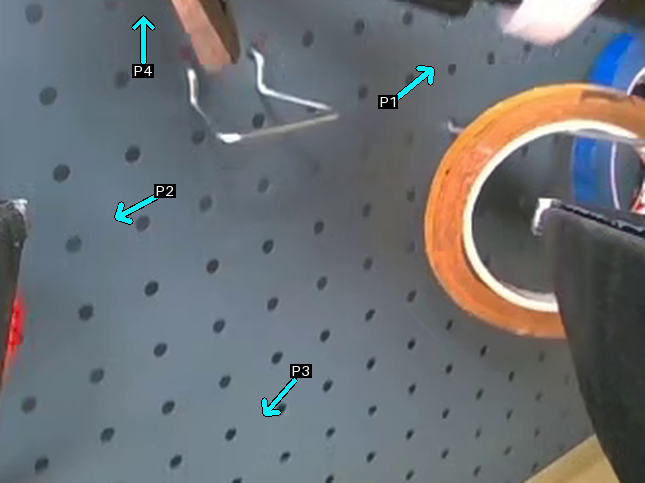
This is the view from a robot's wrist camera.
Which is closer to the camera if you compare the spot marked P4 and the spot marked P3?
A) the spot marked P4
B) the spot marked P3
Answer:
A) the spot marked P4
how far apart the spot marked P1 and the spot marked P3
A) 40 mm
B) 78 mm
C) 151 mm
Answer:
C) 151 mm
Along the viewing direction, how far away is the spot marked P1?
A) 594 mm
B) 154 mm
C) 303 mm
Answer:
C) 303 mm
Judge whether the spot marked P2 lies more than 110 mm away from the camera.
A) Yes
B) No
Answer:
A) Yes
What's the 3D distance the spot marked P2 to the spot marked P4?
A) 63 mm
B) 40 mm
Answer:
A) 63 mm
